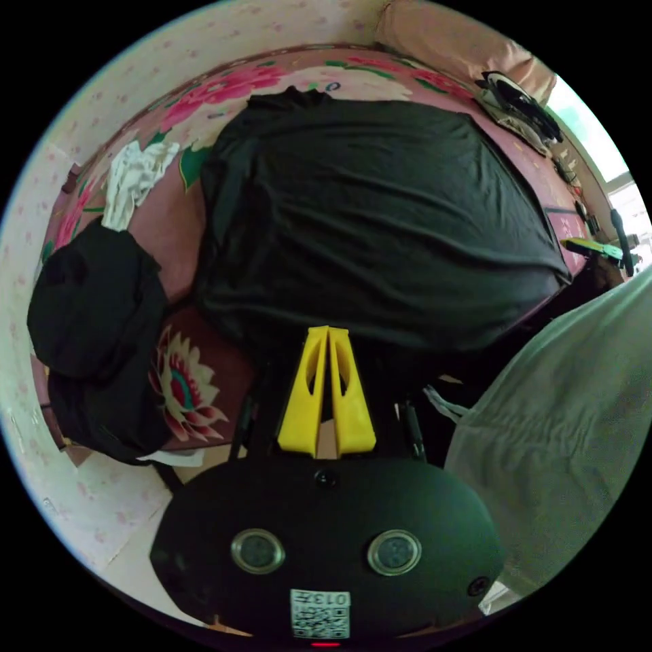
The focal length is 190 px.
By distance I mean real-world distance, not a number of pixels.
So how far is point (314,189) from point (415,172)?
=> 173 millimeters.
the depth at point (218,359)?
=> 225 millimeters.
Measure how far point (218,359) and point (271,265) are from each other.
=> 139 millimeters.
